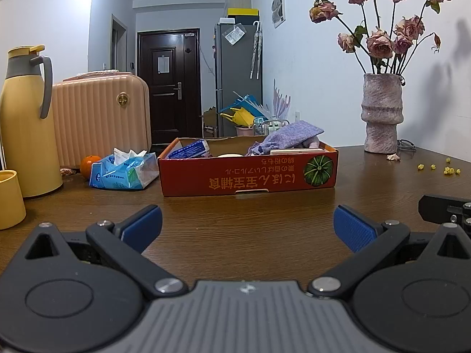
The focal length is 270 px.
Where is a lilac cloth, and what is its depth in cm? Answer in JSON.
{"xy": [293, 135], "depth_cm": 54.2}
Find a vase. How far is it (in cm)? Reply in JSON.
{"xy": [383, 89], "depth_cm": 71.1}
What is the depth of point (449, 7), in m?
0.597
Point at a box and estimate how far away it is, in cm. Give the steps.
Location: (283, 172)
Edge pixels: (158, 167), (337, 162)
Span in the image = √((337 - 158)² + (167 - 162)²) = 179 px
Physical span ≈ 32.8 cm
Depth = focal length × physical span / span in the image = 270 × 32.8 / 179 = 49.5 cm
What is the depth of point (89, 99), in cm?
58.0
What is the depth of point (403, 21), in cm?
59.0
